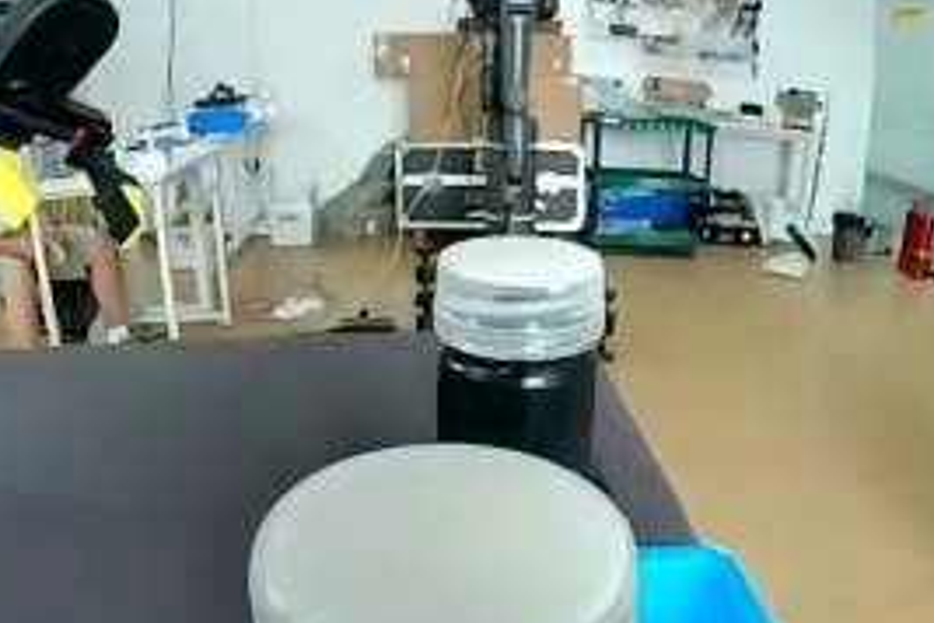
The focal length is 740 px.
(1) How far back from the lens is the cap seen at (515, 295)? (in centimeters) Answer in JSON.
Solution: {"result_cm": 16.1}
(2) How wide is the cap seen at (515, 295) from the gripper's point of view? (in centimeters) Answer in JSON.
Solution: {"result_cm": 3.9}
